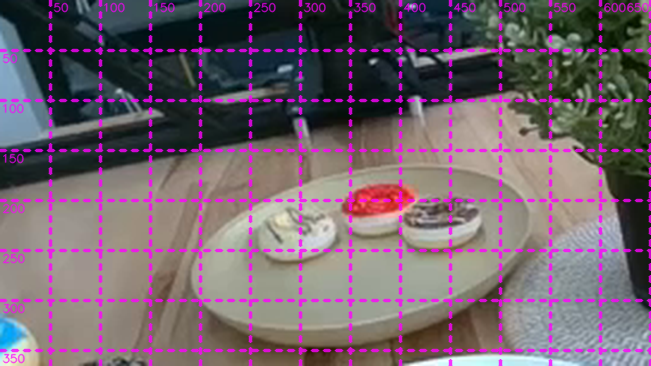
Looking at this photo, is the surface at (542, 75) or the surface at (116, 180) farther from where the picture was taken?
The surface at (116, 180)
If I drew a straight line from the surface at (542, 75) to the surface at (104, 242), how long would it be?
41.1 centimetres
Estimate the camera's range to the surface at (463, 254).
44.5 centimetres
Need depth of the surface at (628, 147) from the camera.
27.8 centimetres
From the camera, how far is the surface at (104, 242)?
60.6 centimetres
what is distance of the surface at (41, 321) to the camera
50.2 centimetres
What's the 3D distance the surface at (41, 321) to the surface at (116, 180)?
24.9 centimetres
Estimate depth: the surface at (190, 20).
117.7 centimetres
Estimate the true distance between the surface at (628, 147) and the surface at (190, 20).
97.2 centimetres
